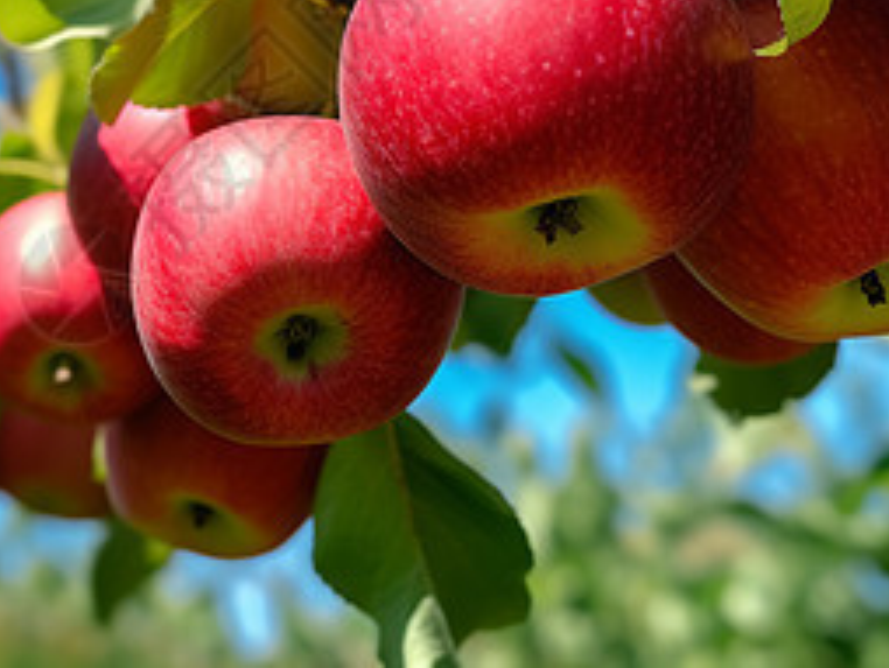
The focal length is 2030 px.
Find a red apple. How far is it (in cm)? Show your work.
Location: (544, 92)
Edge pixels: (341, 110), (750, 75)
Apparent size = √((750 - 341)² + (110 - 75)²) = 410 px
True size ≈ 7.7 cm
Depth = focal length · true size / apparent size = 2030 · 7.7 / 410 = 38.1 cm
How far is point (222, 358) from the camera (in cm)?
42.1
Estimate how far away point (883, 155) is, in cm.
39.5
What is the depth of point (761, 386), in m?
0.522
